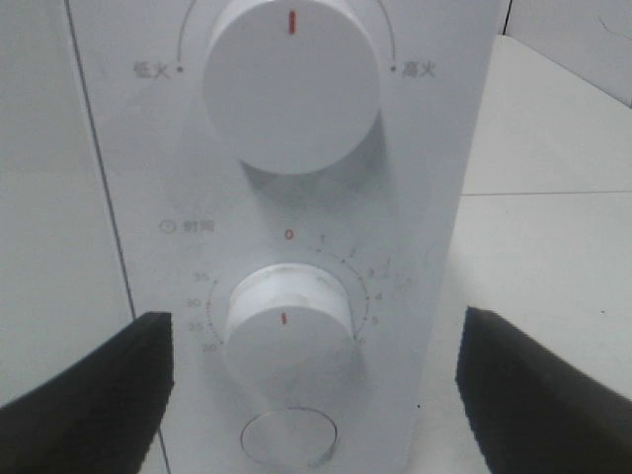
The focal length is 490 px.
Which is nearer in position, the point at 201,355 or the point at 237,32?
the point at 237,32

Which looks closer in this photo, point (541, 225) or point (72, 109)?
point (72, 109)

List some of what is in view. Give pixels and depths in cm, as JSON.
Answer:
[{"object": "round button", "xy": [289, 440], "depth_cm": 18.2}, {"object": "timer dial", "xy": [287, 321], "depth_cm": 13.0}, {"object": "power dial", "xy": [291, 83], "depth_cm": 9.7}]

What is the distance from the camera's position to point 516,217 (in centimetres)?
40.5

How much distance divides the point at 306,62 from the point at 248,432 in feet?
0.45

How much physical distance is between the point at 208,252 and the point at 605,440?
99mm

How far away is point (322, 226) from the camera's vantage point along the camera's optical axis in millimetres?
134

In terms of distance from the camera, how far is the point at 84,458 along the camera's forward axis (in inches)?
3.03

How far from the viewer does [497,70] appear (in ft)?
2.48

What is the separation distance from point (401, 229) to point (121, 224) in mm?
75

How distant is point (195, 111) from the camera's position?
0.378 ft

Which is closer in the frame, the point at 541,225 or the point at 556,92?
the point at 541,225

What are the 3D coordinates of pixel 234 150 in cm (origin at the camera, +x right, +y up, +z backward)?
(-1.7, 1.4, -10.4)

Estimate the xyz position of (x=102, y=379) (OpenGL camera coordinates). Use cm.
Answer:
(-3.6, -2.8, -8.5)

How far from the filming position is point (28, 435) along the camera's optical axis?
6.8cm

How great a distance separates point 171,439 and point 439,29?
160 mm

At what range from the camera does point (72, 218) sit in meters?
0.13

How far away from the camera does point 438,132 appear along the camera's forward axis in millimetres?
123
